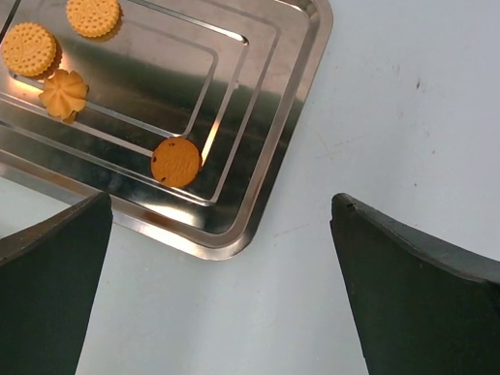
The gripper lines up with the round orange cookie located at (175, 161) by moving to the left.
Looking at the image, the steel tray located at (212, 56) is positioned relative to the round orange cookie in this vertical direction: up.
